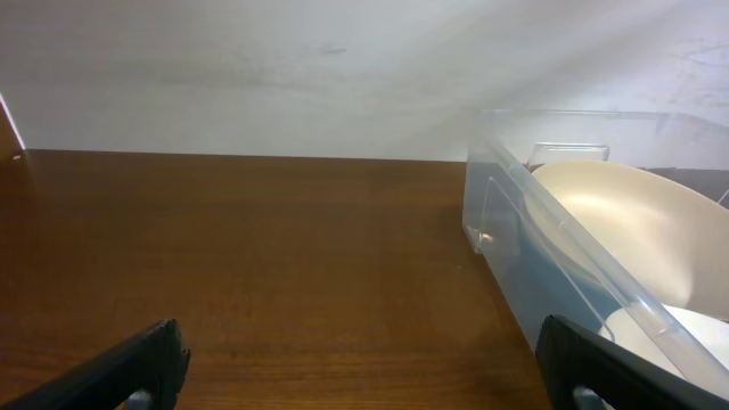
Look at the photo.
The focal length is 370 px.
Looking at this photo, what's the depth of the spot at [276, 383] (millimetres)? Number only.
269
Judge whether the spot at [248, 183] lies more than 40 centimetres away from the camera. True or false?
true
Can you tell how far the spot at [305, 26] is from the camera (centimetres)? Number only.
52.7
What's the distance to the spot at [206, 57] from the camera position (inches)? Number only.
21.5
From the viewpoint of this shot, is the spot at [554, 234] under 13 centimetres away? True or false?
false
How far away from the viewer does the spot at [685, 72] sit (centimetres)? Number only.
56.2
